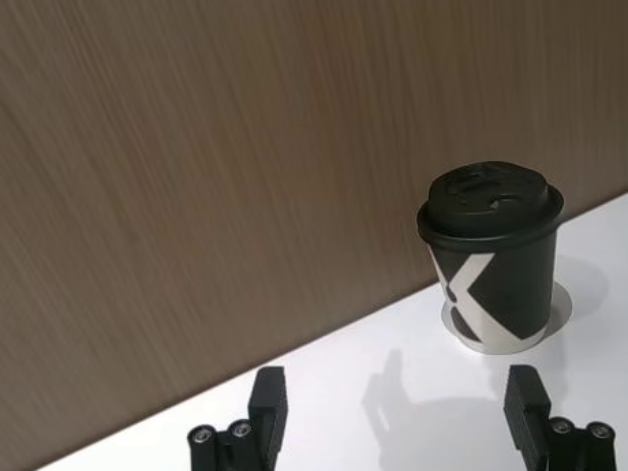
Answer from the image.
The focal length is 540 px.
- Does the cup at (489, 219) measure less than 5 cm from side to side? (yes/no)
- no
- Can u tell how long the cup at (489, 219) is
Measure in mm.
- 123 mm
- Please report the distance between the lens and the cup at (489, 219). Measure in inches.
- 11.7 in
